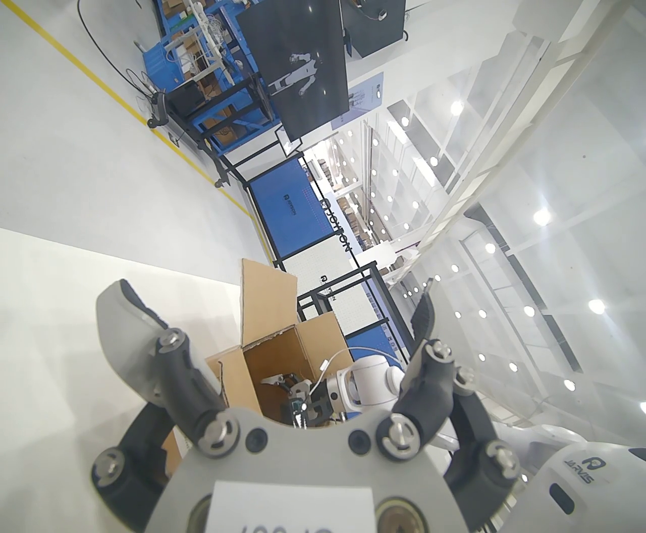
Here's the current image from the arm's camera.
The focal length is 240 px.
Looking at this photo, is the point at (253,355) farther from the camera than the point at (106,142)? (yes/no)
No

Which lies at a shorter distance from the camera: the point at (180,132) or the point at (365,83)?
The point at (180,132)

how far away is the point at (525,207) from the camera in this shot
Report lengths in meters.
Roughly 4.3m

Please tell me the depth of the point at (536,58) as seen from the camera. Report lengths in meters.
Roughly 2.7m

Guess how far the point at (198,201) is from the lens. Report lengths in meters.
Roughly 2.2m

